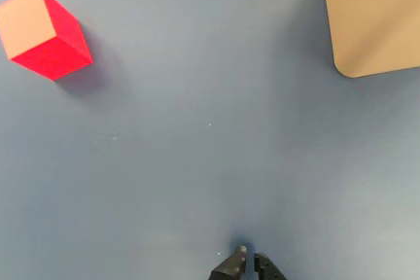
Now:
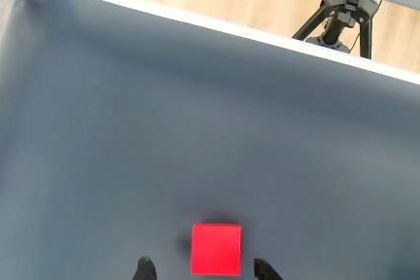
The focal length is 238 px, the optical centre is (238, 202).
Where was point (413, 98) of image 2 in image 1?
out of view
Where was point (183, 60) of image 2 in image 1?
out of view
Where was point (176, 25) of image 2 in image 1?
out of view
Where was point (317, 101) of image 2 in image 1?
out of view
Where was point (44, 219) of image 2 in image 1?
out of view
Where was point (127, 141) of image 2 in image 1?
out of view
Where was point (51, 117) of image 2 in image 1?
out of view
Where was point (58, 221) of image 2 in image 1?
out of view
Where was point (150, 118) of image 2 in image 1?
out of view
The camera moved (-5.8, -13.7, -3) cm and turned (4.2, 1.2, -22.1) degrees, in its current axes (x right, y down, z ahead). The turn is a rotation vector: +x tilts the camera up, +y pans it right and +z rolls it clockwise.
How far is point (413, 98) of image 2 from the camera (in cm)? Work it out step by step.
Match in image 1: out of view, so can't triangulate
Depth ~ 17.5 cm
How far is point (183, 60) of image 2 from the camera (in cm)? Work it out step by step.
Match in image 1: out of view, so can't triangulate
Depth ~ 18.0 cm
